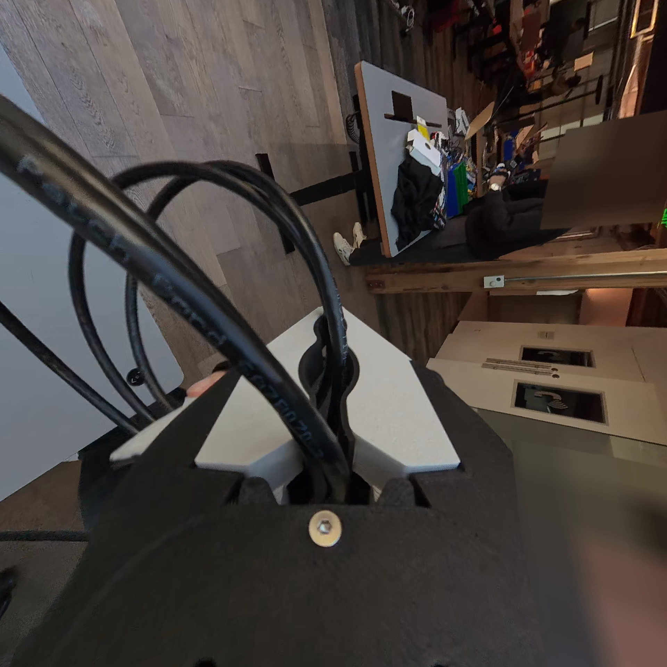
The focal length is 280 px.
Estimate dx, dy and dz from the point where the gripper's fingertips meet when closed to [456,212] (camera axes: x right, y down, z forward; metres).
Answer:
(0.847, -0.821, 1.772)

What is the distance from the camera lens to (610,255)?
5.601 ft

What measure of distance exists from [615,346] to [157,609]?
5.556 m

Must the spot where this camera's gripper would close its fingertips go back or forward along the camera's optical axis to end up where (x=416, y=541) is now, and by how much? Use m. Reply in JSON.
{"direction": "back", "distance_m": 0.104}

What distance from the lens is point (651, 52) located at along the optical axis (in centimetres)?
393.1

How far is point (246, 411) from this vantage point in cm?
7.8

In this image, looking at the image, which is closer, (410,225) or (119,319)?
(119,319)

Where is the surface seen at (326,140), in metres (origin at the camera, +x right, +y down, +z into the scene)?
(-0.055, -1.426, 2.064)

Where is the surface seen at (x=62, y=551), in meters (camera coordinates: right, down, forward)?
(-0.998, 0.801, 1.028)

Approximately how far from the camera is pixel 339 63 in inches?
83.81

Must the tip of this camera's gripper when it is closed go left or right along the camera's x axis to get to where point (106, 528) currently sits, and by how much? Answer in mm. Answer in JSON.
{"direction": "left", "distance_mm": 43}

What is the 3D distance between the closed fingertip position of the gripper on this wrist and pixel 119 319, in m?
0.529

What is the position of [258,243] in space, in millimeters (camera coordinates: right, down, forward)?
(-442, -530, 1652)

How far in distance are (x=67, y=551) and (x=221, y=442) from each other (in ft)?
5.172

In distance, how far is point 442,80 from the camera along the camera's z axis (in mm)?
4043

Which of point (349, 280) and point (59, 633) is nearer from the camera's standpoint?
point (59, 633)

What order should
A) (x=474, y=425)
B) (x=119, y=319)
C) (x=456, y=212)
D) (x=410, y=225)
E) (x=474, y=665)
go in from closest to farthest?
(x=474, y=665) → (x=474, y=425) → (x=119, y=319) → (x=410, y=225) → (x=456, y=212)

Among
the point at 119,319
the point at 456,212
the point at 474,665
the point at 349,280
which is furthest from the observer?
the point at 349,280

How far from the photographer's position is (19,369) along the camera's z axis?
0.416m

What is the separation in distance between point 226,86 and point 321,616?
77.84 inches

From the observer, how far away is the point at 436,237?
182.6 centimetres

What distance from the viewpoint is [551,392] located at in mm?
3317

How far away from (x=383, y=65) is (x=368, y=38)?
302 mm

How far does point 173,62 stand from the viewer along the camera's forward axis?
1225 mm

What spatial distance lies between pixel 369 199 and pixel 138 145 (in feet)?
6.262

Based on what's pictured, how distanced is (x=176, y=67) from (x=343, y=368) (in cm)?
178.4

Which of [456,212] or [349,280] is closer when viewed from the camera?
[456,212]
